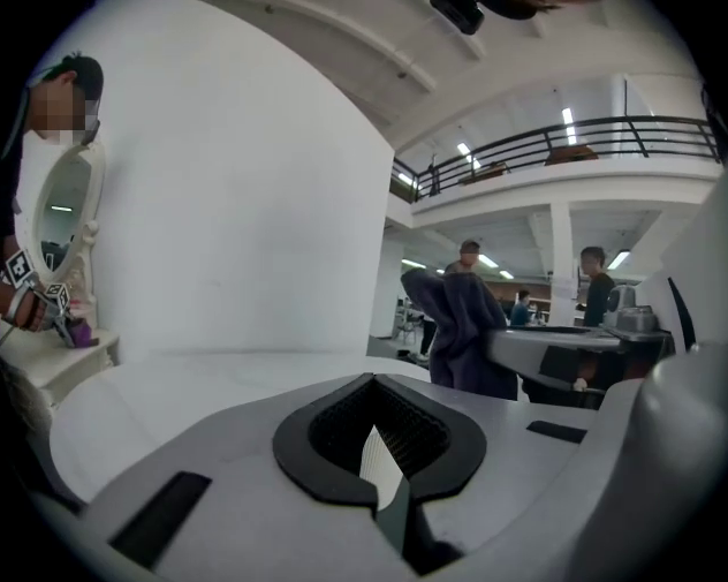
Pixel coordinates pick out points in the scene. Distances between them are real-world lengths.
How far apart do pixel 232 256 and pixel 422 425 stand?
2.653 feet

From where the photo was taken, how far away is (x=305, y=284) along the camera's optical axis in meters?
0.79

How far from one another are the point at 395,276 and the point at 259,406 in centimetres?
472.4

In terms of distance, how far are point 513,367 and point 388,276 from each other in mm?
4518

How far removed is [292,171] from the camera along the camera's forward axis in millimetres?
670

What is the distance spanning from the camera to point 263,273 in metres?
0.69

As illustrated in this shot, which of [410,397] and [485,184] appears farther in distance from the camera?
[485,184]

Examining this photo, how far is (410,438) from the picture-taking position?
0.07 meters

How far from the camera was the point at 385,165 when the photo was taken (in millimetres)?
959

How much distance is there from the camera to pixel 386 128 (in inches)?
141.91

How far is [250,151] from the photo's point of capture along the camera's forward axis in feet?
1.83

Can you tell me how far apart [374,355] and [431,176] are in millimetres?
3858

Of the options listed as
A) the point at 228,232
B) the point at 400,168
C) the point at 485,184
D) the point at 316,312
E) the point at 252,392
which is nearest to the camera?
the point at 252,392

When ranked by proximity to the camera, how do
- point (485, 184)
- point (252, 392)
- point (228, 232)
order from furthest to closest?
point (485, 184)
point (228, 232)
point (252, 392)

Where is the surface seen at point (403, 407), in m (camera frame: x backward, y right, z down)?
(-0.075, 0.019, 0.057)

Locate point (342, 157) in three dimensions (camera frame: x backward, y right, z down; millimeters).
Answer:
(-791, -118, -713)

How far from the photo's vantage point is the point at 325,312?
0.85 meters

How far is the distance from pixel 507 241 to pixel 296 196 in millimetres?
4297

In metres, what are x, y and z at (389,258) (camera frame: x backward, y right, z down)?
(-4.558, 0.690, -0.863)

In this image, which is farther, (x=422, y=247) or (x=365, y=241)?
(x=422, y=247)

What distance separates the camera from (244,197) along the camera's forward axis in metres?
0.59

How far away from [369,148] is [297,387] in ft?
4.10

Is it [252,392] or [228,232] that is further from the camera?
[228,232]
